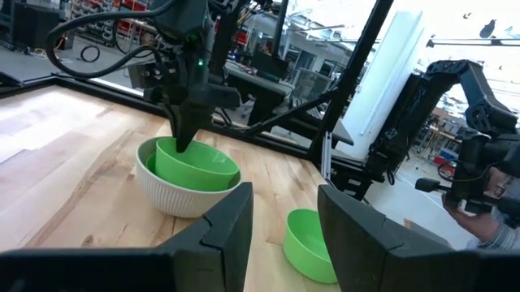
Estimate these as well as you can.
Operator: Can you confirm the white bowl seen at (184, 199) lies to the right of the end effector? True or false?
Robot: False.
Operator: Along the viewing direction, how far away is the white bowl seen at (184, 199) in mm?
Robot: Looks like 323 mm.
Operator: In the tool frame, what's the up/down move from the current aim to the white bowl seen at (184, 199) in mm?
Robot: A correction of 113 mm down.
